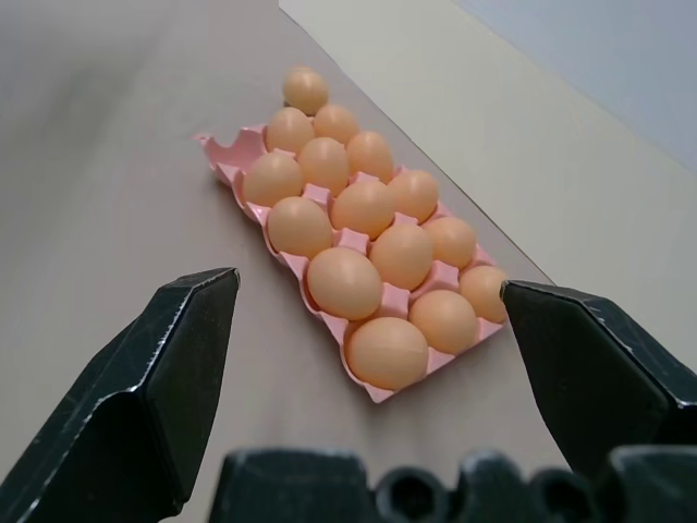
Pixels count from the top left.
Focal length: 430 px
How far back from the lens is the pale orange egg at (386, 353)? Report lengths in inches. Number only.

8.6

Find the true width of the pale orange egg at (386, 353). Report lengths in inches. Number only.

1.7

